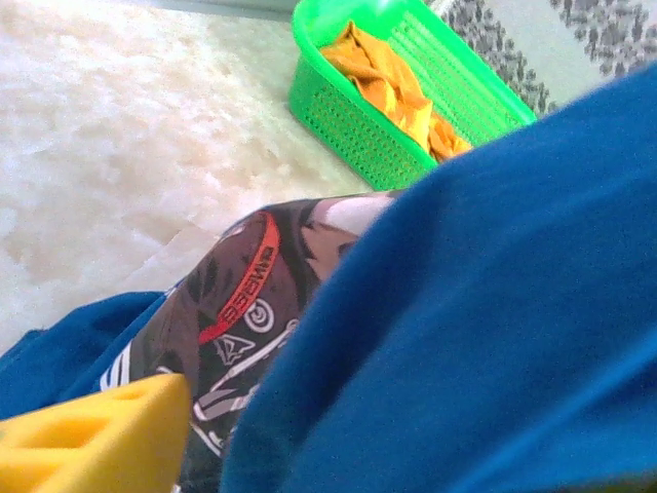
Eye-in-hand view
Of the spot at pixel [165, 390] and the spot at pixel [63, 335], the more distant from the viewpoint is the spot at pixel [63, 335].
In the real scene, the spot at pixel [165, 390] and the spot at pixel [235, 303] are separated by five centimetres, point to point.
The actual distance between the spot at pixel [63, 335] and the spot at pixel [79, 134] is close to seventeen centimetres.
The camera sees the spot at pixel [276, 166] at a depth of forty-one centimetres.
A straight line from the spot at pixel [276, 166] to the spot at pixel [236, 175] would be five centimetres long.
